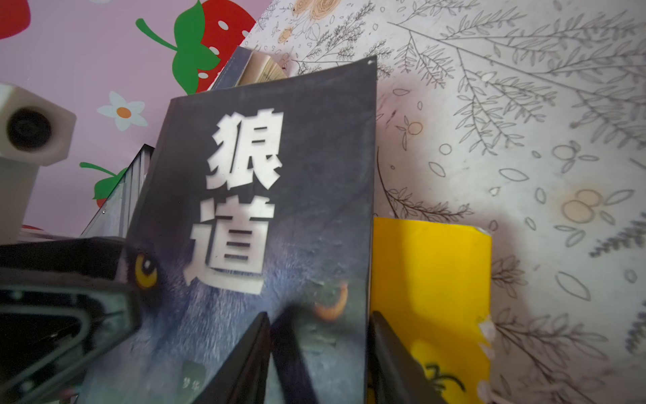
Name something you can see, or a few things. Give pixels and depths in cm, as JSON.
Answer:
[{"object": "yellow book", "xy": [430, 279], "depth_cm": 9.1}, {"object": "wolf-face book", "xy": [245, 209], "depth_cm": 11.7}]

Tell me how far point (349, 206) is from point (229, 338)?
77mm

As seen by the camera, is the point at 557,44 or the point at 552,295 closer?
the point at 552,295

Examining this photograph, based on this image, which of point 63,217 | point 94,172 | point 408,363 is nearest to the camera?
point 408,363

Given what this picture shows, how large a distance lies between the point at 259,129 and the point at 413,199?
0.09 metres

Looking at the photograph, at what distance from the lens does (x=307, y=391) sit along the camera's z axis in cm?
8.4

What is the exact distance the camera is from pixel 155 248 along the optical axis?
0.13 m

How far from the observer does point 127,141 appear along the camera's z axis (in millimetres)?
405

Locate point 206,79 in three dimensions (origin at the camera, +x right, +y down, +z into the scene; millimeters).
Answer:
(-194, -189, 389)

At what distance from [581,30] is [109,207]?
2.039 ft

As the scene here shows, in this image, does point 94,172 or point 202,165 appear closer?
point 202,165

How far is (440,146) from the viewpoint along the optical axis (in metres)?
0.12

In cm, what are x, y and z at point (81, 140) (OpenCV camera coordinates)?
(-39.3, -8.8, 37.3)

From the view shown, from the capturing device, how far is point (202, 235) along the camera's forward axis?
121 millimetres

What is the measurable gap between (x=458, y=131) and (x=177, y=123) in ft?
0.57

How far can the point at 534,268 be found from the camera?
0.09 meters

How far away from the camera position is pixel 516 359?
0.283ft

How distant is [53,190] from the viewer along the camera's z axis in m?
0.41
